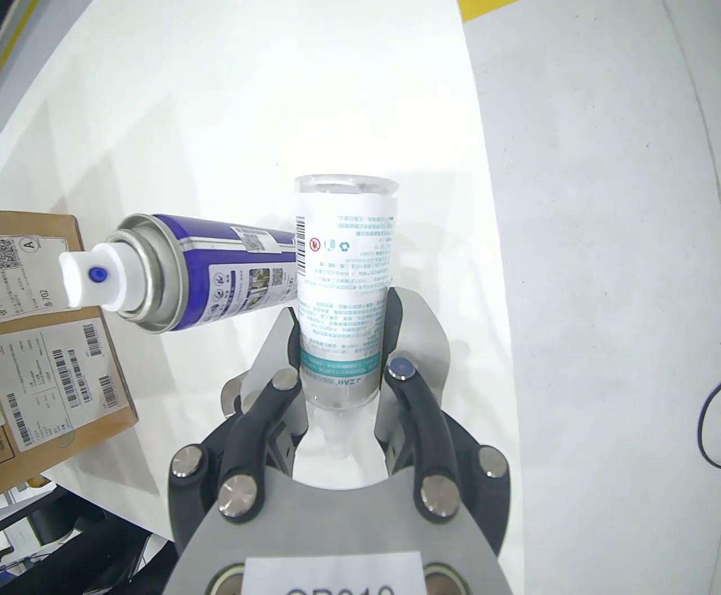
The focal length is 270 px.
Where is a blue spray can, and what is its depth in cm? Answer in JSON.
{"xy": [164, 271], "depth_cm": 8.8}
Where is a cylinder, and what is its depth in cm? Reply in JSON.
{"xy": [346, 216], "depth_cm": 8.5}
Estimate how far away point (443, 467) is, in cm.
6.2
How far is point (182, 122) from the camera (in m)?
0.194
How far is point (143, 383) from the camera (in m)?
0.273
